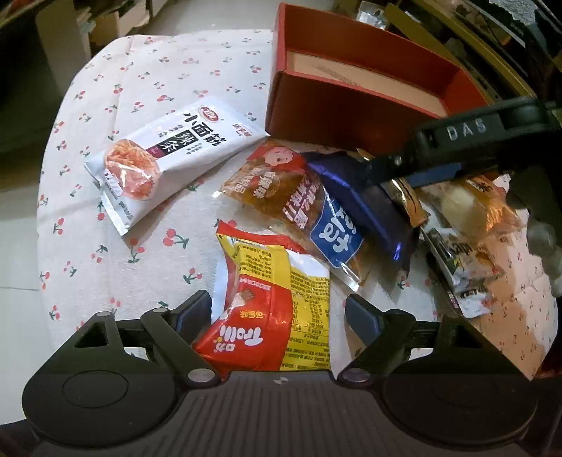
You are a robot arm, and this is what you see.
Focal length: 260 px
Of the point at (387, 60) and the point at (257, 216), which lies nearer to the camera?
Options: the point at (387, 60) | the point at (257, 216)
the point at (257, 216)
Distance of the tablecloth at (148, 77) from the lens?
Options: 22 cm | 10 cm
22 cm
what is distance of the dark blue packet at (365, 200) to the camera
Options: 25 cm | 57 cm | 38 cm | 17 cm
17 cm
If I'm looking through this camera, how far away is the white noodle-stick packet at (169, 155)?
Options: 17 cm | 9 cm | 4 cm
17 cm
